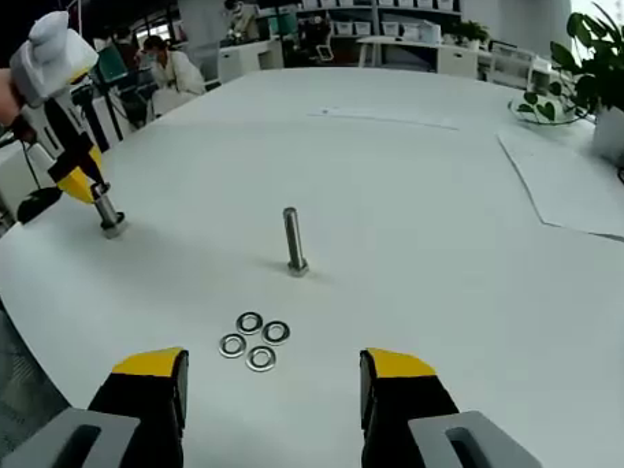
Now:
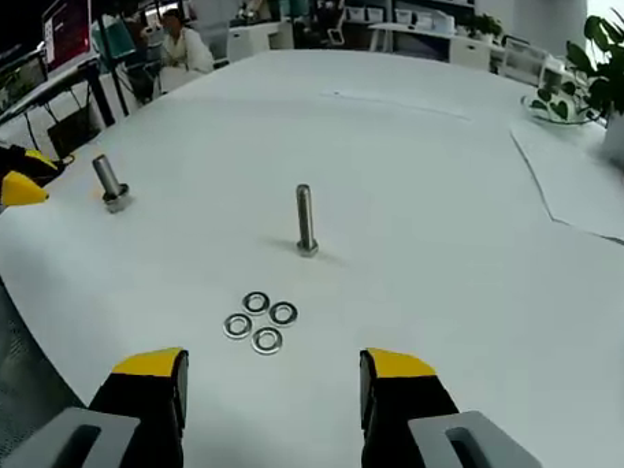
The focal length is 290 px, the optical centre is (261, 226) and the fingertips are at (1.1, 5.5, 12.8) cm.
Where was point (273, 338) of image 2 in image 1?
[266, 356]
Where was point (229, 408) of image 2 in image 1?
[229, 421]
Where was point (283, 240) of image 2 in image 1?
[274, 261]
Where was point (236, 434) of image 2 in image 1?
[235, 446]
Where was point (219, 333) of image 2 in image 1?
[215, 352]
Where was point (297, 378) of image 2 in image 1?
[292, 392]
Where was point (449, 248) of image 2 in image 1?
[438, 259]
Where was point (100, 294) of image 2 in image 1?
[98, 318]
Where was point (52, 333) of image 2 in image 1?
[54, 355]
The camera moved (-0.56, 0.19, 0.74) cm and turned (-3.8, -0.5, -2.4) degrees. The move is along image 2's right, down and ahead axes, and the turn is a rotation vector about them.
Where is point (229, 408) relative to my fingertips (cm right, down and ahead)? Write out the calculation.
Same point in image 1: (229, 421)
Lens distortion: too large to triangulate
Depth by eye ~ 14.7 cm
Right of the camera ~ -1.9 cm
Down from the camera ~ 10.8 cm
Offset = (right, down, depth) - fingertips = (-1.9, 10.8, 14.7) - (1.1, 5.5, 12.8) = (-3.0, 5.3, 1.9) cm
If I closed now, would that point be between the fingertips? no
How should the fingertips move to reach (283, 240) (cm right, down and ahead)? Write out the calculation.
Same point in image 1: (274, 261)
Lens distortion: small
Corrected for the turn = (274, 261) rotated by (3.8, 0.5, 2.4) degrees = (275, 242)
Disparity in x = 275 - 283 = -8 px, too small to triangulate
Depth by eye ~ 24.4 cm
Right of the camera = (x - centre x) * depth / focal length = (283 - 261) * 24.4 / 290 = 1.9 cm
Down from the camera = (y - centre y) * depth / focal length = (240 - 226) * 24.4 / 290 = 1.2 cm
Offset = (right, down, depth) - fingertips = (1.9, 1.2, 24.4) - (1.1, 5.5, 12.8) = (0.8, -4.3, 11.6) cm
If I closed now, would that point be between the fingertips? no
